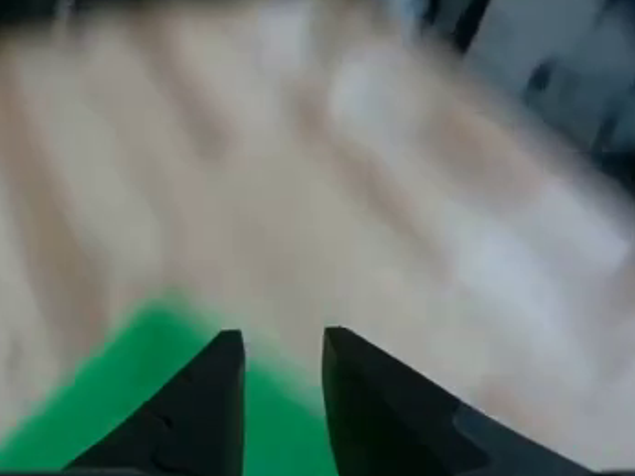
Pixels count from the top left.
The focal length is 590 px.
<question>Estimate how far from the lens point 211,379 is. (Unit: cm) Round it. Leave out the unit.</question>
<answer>8</answer>
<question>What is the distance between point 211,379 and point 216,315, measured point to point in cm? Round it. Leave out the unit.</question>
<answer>25</answer>
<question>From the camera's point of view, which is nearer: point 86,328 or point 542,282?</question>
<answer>point 86,328</answer>
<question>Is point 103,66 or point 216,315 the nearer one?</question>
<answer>point 216,315</answer>
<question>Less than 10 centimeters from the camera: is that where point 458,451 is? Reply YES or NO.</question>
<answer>YES.</answer>
